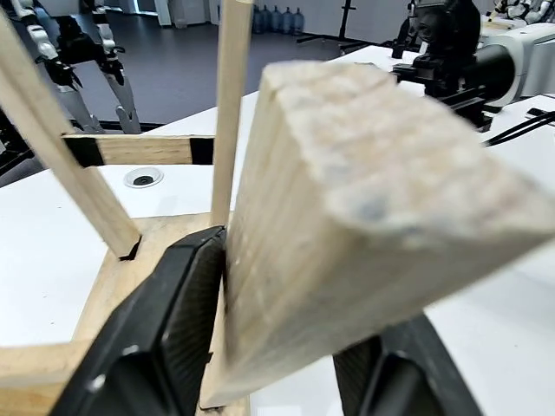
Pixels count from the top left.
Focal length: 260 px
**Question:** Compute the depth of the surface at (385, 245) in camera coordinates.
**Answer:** roughly 3 cm

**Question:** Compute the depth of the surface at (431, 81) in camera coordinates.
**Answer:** roughly 24 cm

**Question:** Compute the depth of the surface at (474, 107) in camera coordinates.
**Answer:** roughly 24 cm

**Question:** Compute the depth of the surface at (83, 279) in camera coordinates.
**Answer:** roughly 28 cm

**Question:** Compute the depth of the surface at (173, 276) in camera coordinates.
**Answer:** roughly 6 cm

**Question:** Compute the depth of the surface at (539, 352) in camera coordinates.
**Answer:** roughly 24 cm

